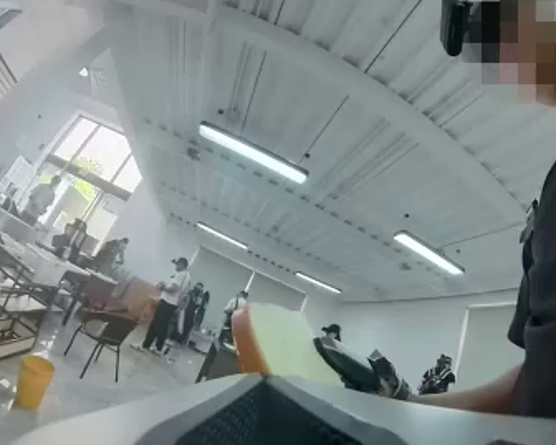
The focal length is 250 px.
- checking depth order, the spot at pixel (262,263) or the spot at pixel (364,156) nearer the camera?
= spot at pixel (364,156)
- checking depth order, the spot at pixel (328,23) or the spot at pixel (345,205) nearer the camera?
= spot at pixel (328,23)
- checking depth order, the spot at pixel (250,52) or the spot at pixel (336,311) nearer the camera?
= spot at pixel (250,52)
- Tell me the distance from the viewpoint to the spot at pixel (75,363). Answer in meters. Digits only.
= 1.67
